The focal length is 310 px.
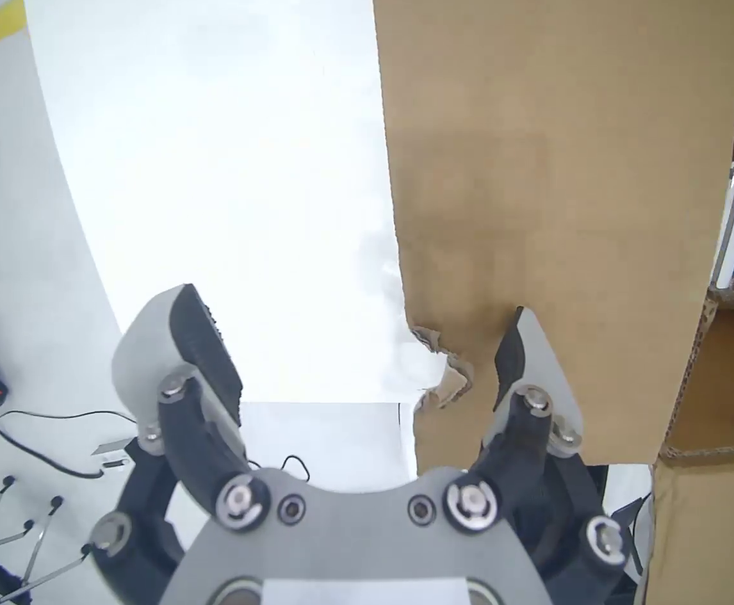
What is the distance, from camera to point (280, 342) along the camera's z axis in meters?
0.33

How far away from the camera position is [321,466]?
1189 mm

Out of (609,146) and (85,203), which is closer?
(609,146)

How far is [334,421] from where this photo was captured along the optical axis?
3.664ft

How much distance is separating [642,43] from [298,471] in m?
1.40

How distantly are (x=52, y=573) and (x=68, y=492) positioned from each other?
3.367 feet

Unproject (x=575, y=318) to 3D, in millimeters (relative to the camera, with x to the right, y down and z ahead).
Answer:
(85, 7, 125)

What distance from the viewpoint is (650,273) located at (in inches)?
4.53

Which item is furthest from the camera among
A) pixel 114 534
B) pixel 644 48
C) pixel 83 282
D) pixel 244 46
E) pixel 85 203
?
pixel 83 282

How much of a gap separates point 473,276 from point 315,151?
0.20 meters

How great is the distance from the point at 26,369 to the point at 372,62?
1.81 meters

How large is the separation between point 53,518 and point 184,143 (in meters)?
2.47

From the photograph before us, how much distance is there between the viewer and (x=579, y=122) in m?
0.10

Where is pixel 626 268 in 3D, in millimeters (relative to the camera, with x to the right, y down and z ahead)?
(100, -13, 115)

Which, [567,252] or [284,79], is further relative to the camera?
[284,79]

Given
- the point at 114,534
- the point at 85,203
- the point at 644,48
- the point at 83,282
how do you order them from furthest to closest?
the point at 83,282 > the point at 85,203 > the point at 644,48 > the point at 114,534

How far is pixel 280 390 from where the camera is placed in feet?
1.12

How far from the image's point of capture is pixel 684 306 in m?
0.12

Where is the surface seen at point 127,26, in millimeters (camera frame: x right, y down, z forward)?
(-207, -239, 230)

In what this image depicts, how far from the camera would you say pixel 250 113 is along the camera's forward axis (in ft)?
0.82

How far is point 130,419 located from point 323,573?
1.57 m

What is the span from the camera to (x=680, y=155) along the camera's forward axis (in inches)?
3.93
